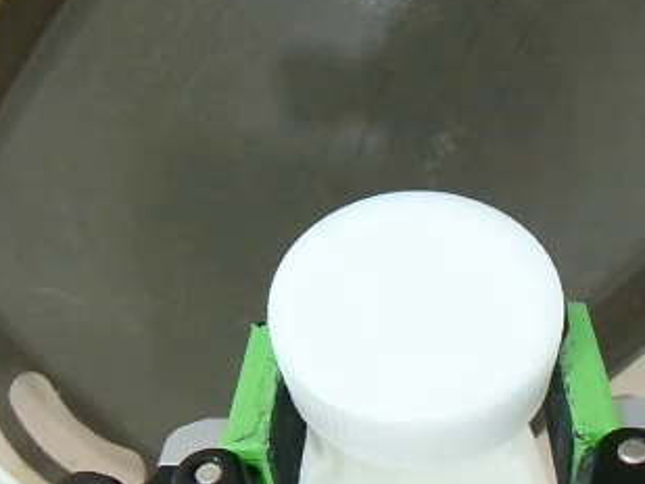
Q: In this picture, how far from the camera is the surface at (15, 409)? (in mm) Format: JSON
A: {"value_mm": 367}
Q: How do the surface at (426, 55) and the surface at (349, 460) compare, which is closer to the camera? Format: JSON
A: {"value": "surface at (349, 460)"}
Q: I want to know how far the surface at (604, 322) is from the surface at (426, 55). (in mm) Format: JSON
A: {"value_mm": 131}
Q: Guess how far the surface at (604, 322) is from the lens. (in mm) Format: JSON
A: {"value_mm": 297}
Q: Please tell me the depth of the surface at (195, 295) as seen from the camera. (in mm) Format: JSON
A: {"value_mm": 339}
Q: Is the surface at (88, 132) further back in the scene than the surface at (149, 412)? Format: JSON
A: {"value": false}
